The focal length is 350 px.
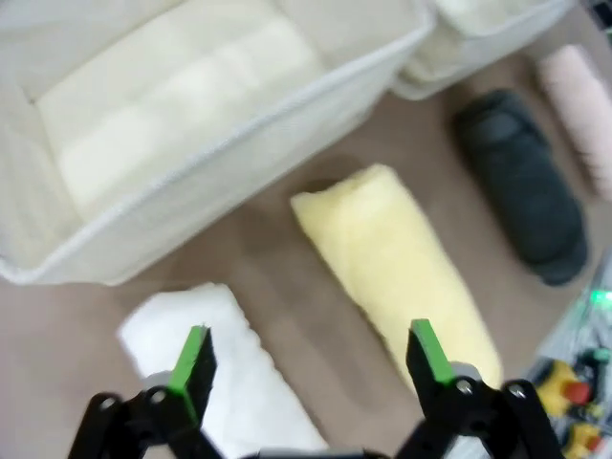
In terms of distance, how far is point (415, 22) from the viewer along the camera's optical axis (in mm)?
180

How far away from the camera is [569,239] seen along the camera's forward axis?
26.1 cm

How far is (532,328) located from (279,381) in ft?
0.968

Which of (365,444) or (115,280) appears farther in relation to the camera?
(365,444)

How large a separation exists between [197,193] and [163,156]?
0.121 m

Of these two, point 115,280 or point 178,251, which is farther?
point 178,251

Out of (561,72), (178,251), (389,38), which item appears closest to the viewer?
(389,38)

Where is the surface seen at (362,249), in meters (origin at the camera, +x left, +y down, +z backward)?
(-0.039, 0.010, -0.230)

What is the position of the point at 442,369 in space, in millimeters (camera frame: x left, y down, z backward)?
(-44, 43, -100)

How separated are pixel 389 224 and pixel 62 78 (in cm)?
32.8

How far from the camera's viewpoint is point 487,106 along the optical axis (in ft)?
0.867

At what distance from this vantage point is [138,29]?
0.883ft

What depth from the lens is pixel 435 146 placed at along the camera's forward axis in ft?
1.045

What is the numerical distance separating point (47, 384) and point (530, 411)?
354 millimetres

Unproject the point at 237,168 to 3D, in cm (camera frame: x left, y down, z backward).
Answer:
(3.7, -3.6, -18.2)

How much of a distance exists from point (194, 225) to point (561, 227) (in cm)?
31.9

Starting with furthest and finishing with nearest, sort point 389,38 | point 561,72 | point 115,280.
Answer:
1. point 561,72
2. point 115,280
3. point 389,38

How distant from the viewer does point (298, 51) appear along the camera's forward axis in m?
0.300

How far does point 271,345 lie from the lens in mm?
278

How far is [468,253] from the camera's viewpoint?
31.7 centimetres

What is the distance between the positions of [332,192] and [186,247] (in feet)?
0.419

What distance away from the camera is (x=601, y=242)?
361mm
